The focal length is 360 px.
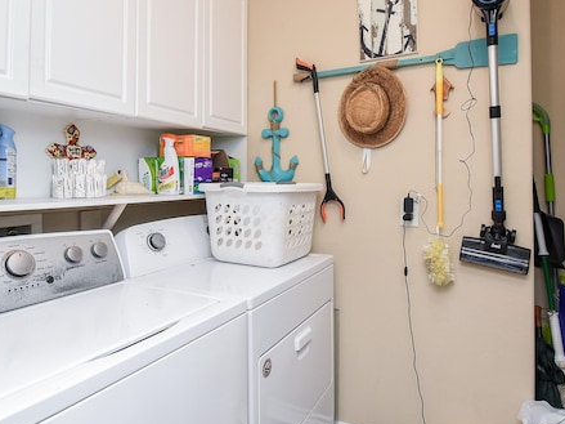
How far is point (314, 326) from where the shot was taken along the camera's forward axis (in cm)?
156

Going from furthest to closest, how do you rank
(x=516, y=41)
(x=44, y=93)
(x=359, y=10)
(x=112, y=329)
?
(x=359, y=10)
(x=516, y=41)
(x=44, y=93)
(x=112, y=329)

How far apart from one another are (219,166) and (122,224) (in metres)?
0.56

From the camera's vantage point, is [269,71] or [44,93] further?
[269,71]

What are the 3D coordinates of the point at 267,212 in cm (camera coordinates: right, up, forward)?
(-6, 0, 152)

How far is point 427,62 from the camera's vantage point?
158 cm

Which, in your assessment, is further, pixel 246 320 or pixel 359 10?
pixel 359 10

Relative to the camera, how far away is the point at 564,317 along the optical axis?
1695mm

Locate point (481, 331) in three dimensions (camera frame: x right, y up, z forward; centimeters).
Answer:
(87, -52, 156)

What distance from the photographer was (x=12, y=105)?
1.21 meters

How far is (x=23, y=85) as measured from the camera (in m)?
1.08

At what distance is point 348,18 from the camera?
1.76 metres

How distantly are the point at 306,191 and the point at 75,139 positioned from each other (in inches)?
38.9

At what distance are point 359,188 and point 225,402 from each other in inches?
44.1

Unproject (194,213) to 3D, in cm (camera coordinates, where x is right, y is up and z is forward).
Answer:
(-51, 0, 215)

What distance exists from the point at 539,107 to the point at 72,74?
209cm

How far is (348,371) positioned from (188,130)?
150cm

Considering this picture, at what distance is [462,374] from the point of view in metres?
1.61

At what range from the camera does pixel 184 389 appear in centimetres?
92

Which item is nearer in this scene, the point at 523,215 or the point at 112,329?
the point at 112,329

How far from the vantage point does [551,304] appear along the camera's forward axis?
1.71m

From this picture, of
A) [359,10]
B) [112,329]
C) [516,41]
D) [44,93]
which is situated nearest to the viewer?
[112,329]

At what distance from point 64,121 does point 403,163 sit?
148 centimetres
